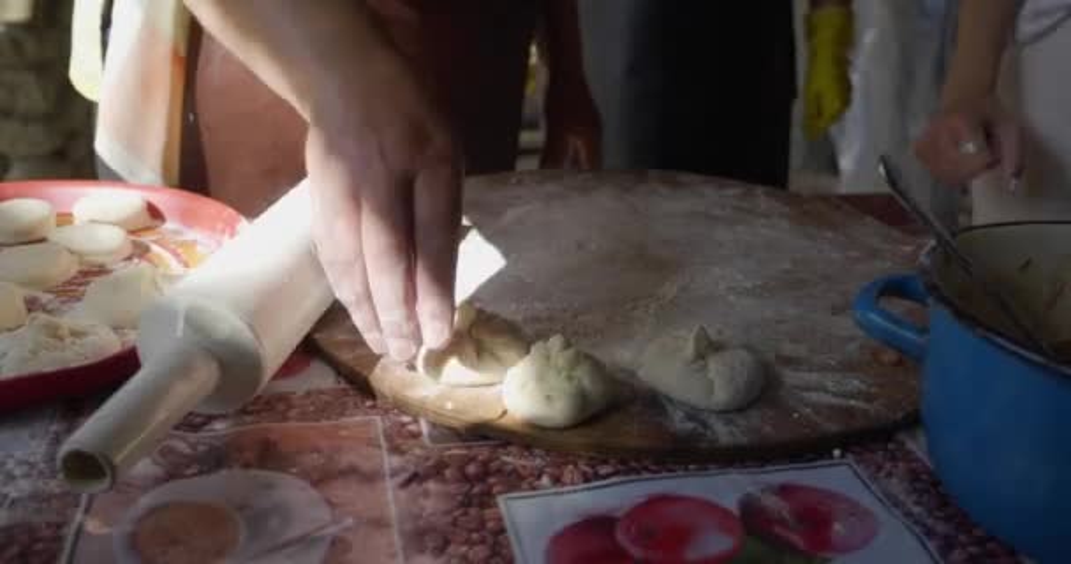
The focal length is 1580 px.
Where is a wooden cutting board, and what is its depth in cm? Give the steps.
Location: (661, 288)
Edges: (328, 314), (915, 372)
Size in pixels = √((915 − 328)² + (372 − 314)²) = 590 px
Real size ≈ 47.2 cm
Distance = focal length × real size / size in pixels = 1580 × 47.2 / 590 = 126.4 cm
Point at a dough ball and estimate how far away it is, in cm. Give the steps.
Location: (701, 372)
Edges: (642, 358), (763, 385)
Size in pixels = √((763 − 642)² + (385 − 358)²) = 124 px
Real size ≈ 8.3 cm
Distance = focal length × real size / size in pixels = 1580 × 8.3 / 124 = 105.8 cm
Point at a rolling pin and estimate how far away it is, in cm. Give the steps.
Location: (210, 341)
Edges: (73, 485), (309, 203)
Size in pixels = √((309 − 73)² + (485 − 203)²) = 368 px
Real size ≈ 23.6 cm
Distance = focal length × real size / size in pixels = 1580 × 23.6 / 368 = 101.3 cm
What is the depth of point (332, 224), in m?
0.997
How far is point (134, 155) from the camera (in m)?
1.540
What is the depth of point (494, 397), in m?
1.064
